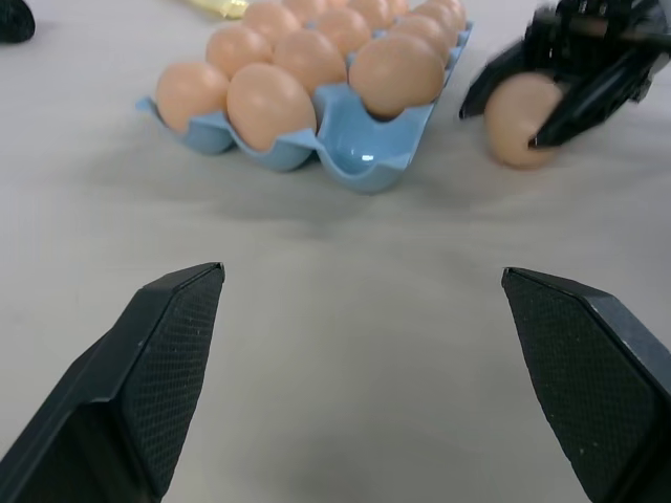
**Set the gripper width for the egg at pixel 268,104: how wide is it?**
0.040 m.

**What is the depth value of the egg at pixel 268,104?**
0.194 m.

